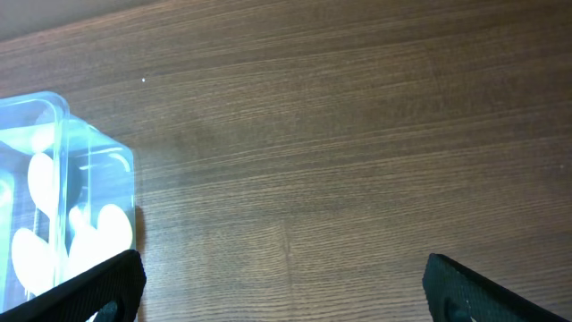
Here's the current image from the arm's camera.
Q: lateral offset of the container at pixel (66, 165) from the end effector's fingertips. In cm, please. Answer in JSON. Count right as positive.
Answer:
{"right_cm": -21.7}
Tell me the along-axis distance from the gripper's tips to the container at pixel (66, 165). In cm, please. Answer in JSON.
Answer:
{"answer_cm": 18.5}
